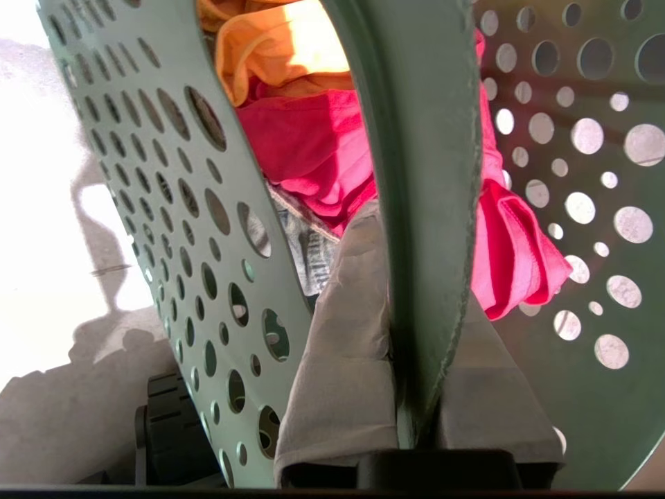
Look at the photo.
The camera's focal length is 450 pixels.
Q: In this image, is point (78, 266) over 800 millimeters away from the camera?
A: no
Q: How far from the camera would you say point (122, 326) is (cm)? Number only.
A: 44.9
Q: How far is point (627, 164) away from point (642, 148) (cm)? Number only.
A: 1.0
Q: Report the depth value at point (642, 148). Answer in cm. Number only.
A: 21.5
